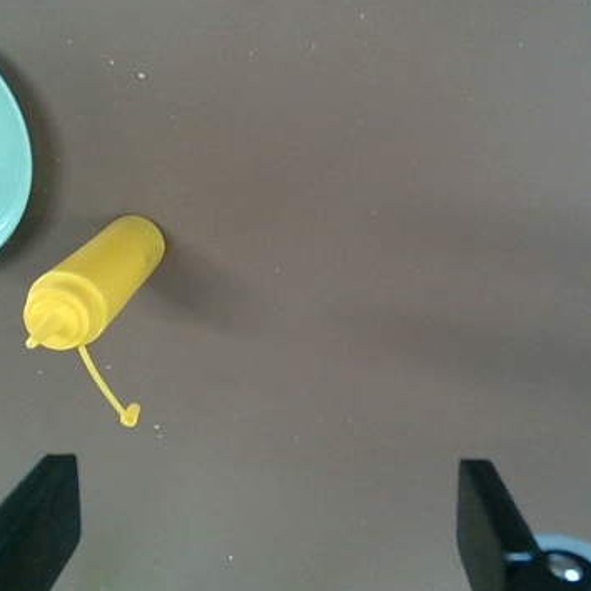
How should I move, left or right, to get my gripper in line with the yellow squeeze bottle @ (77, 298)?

left

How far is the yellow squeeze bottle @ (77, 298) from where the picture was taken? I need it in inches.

14.3 inches

